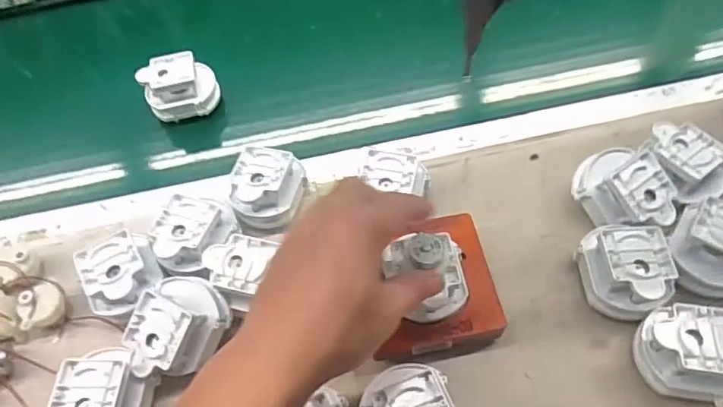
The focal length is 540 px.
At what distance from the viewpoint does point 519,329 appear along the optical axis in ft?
1.35

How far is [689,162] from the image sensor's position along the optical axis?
1.387 feet

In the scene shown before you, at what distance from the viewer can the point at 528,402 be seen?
0.38 metres

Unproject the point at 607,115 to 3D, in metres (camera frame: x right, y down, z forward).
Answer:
(0.234, -0.084, 0.513)

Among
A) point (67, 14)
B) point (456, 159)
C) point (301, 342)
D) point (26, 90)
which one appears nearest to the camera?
point (301, 342)

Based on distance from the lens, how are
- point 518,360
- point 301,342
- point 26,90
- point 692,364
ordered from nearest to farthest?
point 301,342
point 692,364
point 518,360
point 26,90

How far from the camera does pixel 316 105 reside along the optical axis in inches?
23.36

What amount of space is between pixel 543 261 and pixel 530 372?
0.306 feet

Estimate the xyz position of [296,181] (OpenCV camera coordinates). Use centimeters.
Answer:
(-5.6, -1.9, 46.8)

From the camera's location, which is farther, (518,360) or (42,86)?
(42,86)

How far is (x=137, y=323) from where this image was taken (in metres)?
0.38

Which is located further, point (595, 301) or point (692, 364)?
point (595, 301)

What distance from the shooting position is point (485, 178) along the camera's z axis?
48.6cm

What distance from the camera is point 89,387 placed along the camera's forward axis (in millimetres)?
358

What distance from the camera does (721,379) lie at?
1.134 ft

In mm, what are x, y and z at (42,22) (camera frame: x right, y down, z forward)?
(-437, -248, 738)

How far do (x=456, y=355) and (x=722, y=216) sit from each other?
8.67 inches

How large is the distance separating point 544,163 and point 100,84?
0.69m

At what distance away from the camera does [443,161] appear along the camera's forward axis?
49.7 cm

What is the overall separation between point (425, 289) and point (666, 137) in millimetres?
254

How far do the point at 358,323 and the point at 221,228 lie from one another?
8.04 inches

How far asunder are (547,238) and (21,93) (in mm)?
812
